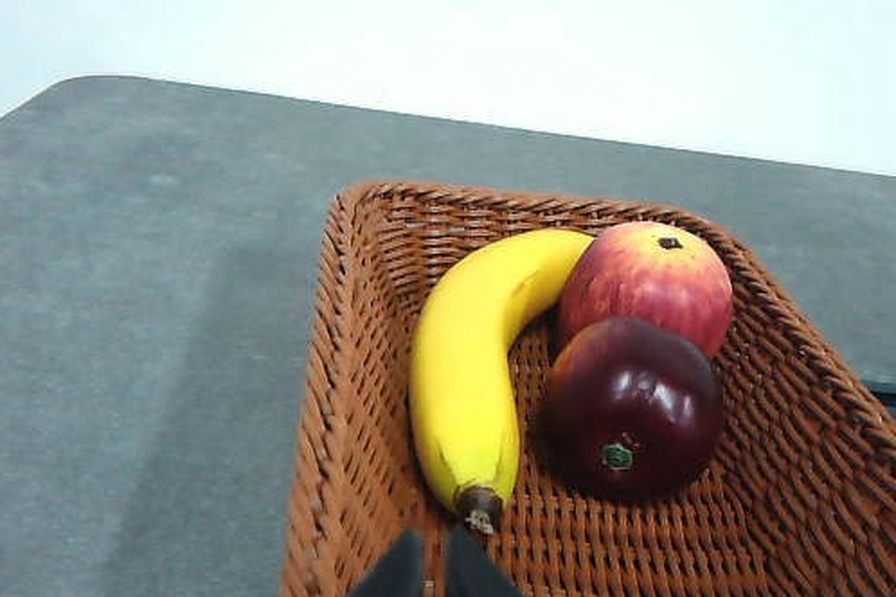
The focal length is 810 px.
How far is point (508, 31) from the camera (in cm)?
66.0
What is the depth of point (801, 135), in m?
0.716
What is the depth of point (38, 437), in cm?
30.2
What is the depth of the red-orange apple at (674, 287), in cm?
32.6
